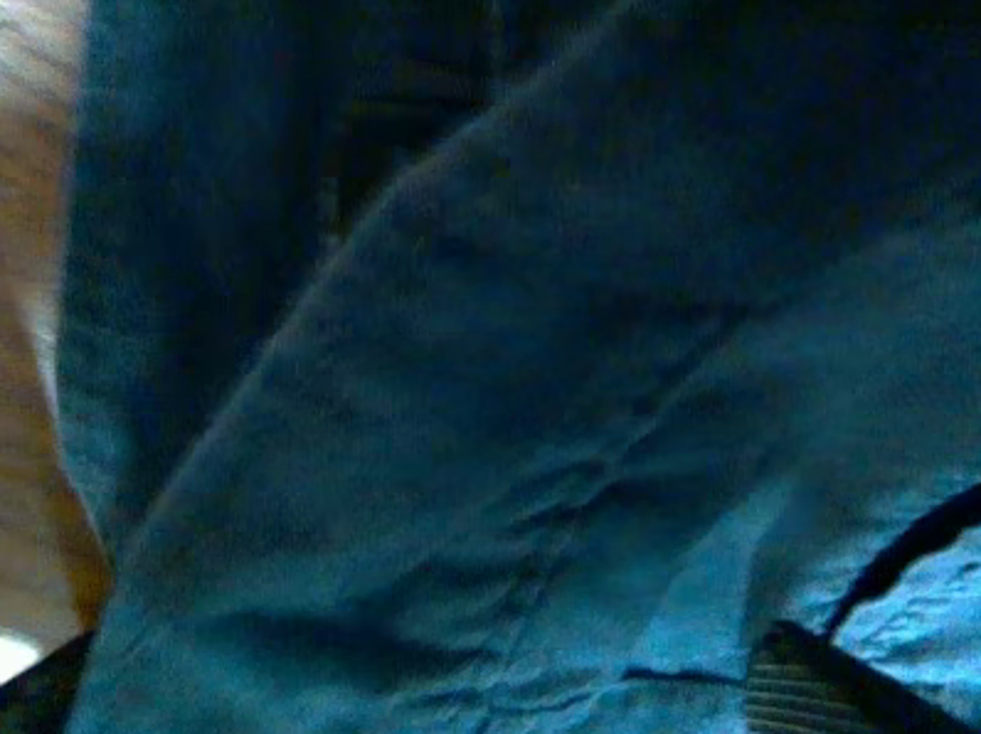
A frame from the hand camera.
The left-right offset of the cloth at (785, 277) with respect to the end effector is 3.6 cm right.
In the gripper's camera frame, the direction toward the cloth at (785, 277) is up.
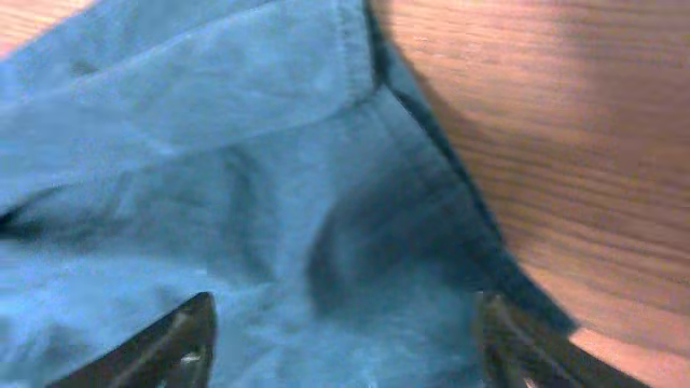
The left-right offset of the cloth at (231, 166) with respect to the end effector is 6.1 cm left.
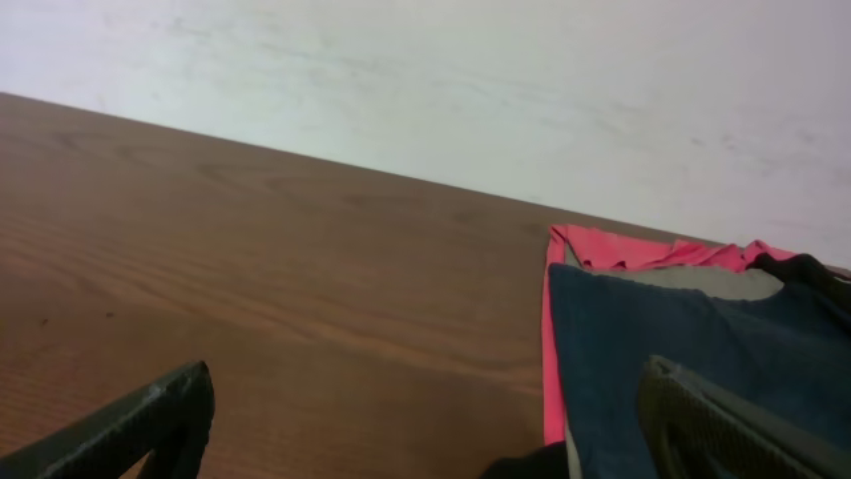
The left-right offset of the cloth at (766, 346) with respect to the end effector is 29.6 cm right.
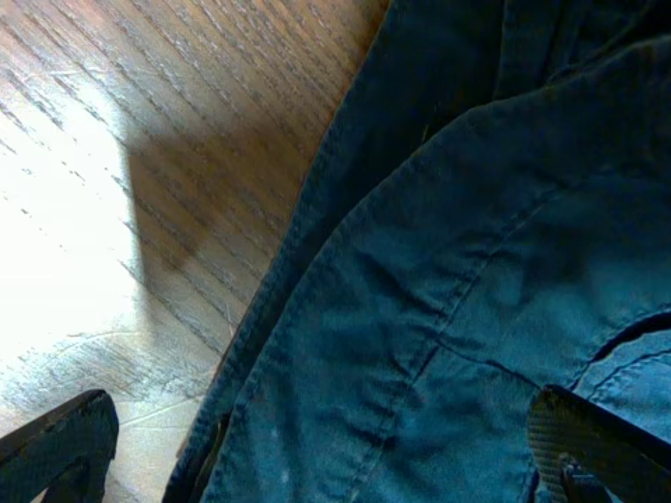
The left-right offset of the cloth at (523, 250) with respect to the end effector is 6.1 cm right.
